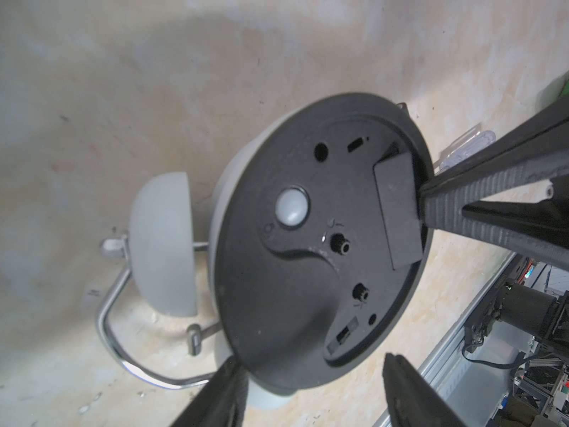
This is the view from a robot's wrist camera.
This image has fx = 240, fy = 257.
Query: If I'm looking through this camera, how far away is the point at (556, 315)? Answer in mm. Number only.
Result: 275
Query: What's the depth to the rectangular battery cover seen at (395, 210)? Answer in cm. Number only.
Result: 9.8
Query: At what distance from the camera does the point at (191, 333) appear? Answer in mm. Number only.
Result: 122
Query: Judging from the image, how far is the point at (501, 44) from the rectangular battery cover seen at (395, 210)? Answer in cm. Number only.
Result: 23.5
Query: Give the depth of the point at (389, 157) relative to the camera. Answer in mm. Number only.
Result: 92
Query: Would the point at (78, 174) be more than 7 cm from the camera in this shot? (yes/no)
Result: Yes
